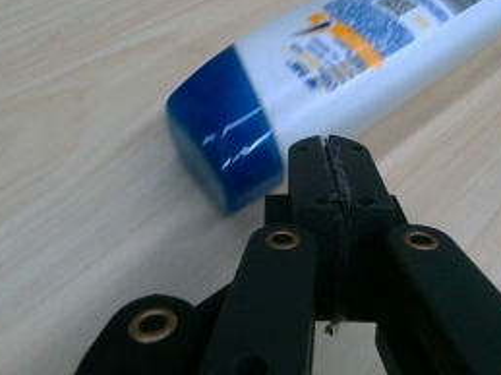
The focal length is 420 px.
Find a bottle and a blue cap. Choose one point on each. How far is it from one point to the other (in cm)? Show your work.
Bottle: pixel (335, 62), depth ≈ 13.9 cm
Blue cap: pixel (217, 122), depth ≈ 12.8 cm
Gap across the image ≈ 4.2 cm
Depth gap = 13.9 - 12.8 = 1.1 cm
Distance = sqrt(gap across the image^2 + depth gap^2) = sqrt(4.2^2 + 1.1^2) = 4.3 cm
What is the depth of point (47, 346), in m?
0.125
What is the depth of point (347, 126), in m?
0.143
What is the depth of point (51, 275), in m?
0.135
